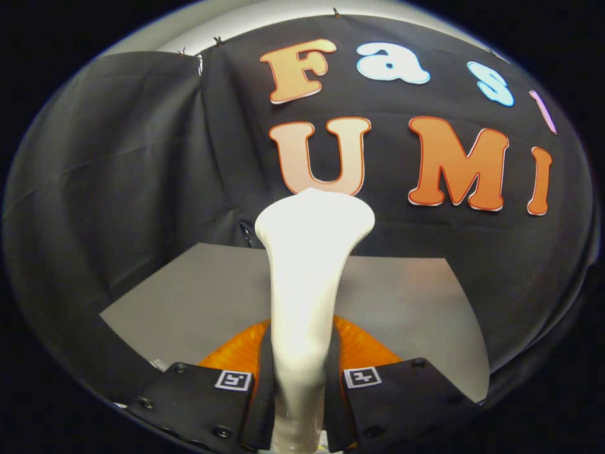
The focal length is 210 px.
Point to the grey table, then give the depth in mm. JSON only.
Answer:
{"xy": [194, 297], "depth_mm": 267}

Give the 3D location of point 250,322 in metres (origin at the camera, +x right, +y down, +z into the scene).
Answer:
(-0.063, 0.132, 0.219)

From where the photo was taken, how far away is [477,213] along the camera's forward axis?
1.750 ft

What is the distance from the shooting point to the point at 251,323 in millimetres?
218

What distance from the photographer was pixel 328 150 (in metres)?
0.622

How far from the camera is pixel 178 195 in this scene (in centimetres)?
60.8

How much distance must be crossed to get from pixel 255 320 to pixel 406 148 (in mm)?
640

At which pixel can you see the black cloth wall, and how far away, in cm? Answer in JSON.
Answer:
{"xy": [131, 177], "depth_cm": 43.3}

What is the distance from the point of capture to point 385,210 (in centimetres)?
66.1

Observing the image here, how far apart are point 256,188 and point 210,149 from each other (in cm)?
27.5

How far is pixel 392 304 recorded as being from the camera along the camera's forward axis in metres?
0.221

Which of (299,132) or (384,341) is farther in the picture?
(299,132)

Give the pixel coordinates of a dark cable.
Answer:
(249, 237)

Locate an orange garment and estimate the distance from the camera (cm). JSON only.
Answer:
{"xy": [367, 350], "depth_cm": 8.6}

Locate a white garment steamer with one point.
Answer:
[304,277]

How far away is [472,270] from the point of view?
2.098ft

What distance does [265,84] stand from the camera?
21.80 inches

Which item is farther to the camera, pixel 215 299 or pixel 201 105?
pixel 201 105

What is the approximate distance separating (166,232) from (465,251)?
3.558ft

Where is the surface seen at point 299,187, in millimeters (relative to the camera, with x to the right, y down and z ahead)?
(-12, -161, 722)

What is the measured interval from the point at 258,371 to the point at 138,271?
2.015 ft
